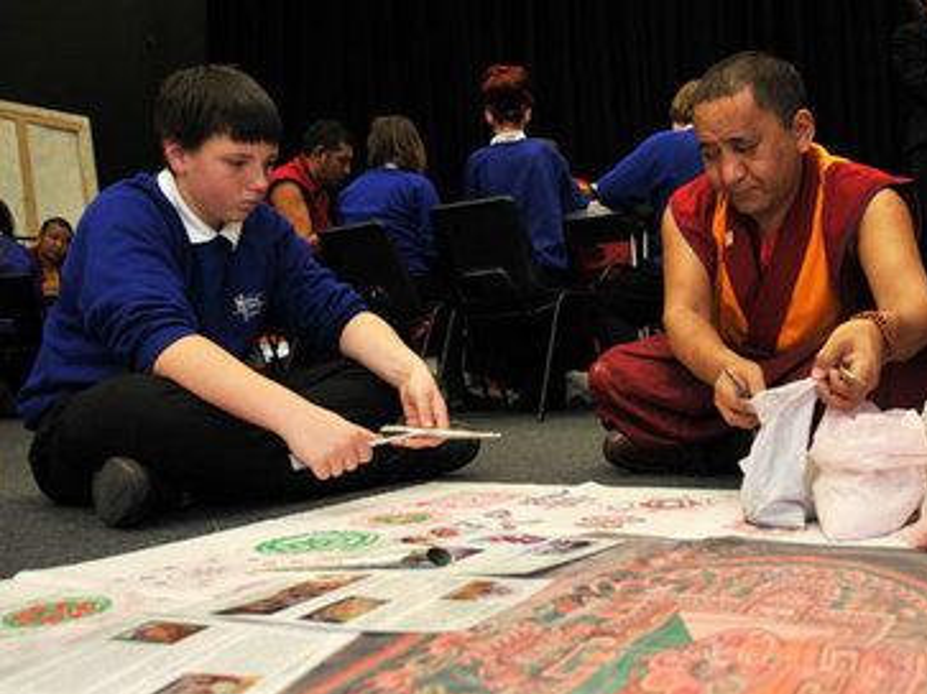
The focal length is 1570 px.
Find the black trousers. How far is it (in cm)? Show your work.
Position in the image: (197, 437)
Opposite edges: (29, 452), (443, 447)
Size in the image = sqrt((443 - 29)^2 + (452 - 447)^2) = 414 px
True size ≈ 75.2 cm
Depth = focal length * true size / size in the image = 1570 * 75.2 / 414 = 285.2 cm
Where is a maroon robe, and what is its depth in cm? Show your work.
Position in the image: (764, 302)
Opposite edges: (596, 409), (907, 200)
Size in the image = sqrt((907 - 596)^2 + (409 - 200)^2) = 375 px
True size ≈ 71.2 cm
Depth = focal length * true size / size in the image = 1570 * 71.2 / 375 = 298.1 cm
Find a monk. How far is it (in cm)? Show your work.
Position in the image: (775, 287)
Opposite edges: (703, 470), (800, 77)
Size in the image = sqrt((800 - 703)^2 + (470 - 77)^2) = 405 px
True size ≈ 73.4 cm
Depth = focal length * true size / size in the image = 1570 * 73.4 / 405 = 284.5 cm
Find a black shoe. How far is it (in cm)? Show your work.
Position in the image: (131, 493)
Opposite edges: (90, 486), (187, 501)
Size in the image = sqrt((187 - 90)^2 + (501 - 486)^2) = 98 px
True size ≈ 17.5 cm
Depth = focal length * true size / size in the image = 1570 * 17.5 / 98 = 280.4 cm
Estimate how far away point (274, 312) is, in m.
3.18
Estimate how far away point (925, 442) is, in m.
2.40
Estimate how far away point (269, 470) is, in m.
2.93
